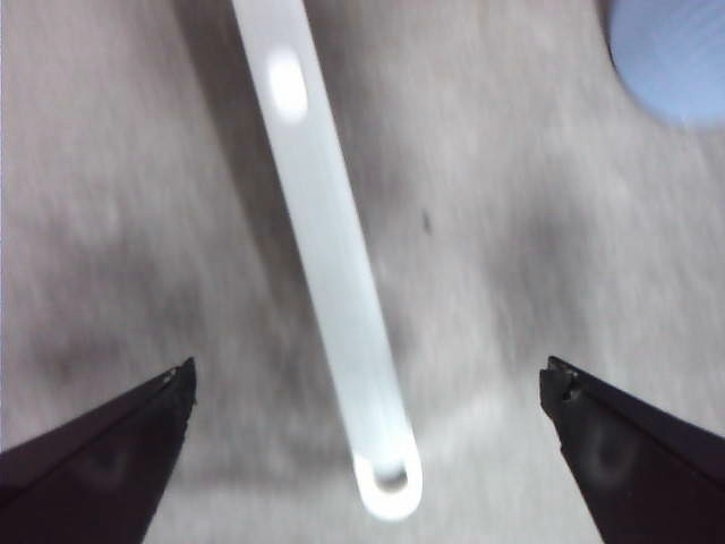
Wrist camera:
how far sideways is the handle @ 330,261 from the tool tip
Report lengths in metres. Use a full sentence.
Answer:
Relative to the jaws, the side-to-side position of the handle @ 330,261 is 0.012 m left.
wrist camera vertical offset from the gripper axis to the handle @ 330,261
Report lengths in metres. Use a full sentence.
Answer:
In the end effector's frame, the handle @ 330,261's up/down displacement from the approach line is 0.024 m up.
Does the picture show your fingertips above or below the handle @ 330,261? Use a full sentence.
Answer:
In the picture, the fingertips are below the handle @ 330,261.
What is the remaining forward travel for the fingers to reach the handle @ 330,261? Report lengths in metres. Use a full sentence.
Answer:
The handle @ 330,261 lies ahead of the gripper tips, along the gripper axis, by 0.023 m.
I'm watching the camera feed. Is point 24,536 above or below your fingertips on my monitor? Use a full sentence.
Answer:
Point 24,536 appears below the fingertips in the picture.
